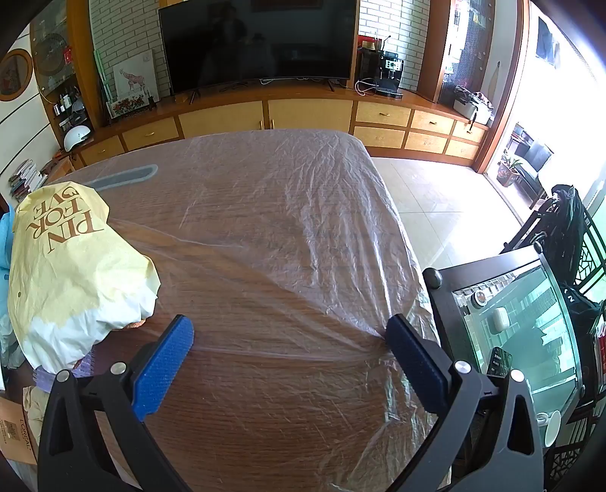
The distance between the lens and the point at x=450, y=140 is 4.8 feet.
The Euclidean distance from the point at x=333, y=105 to the point at x=310, y=368 measures 5.1 feet.
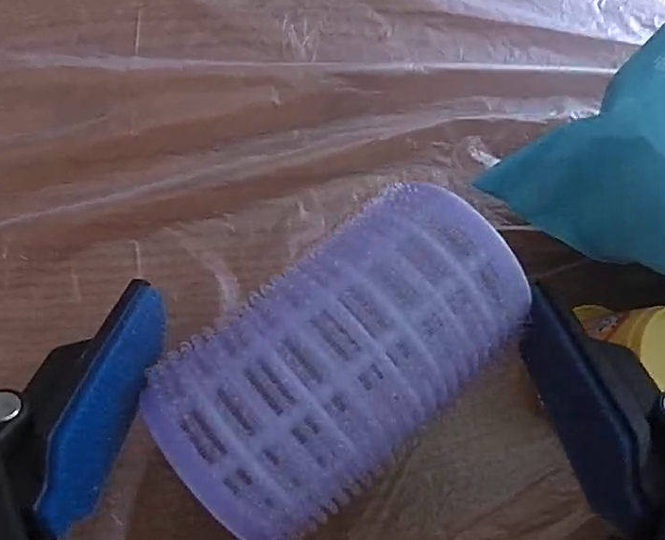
The distance between the lens and the point at x=451, y=263 is 0.3 feet.
The Euclidean distance from the point at x=73, y=101 to the point at x=194, y=285 measures 0.2 feet.
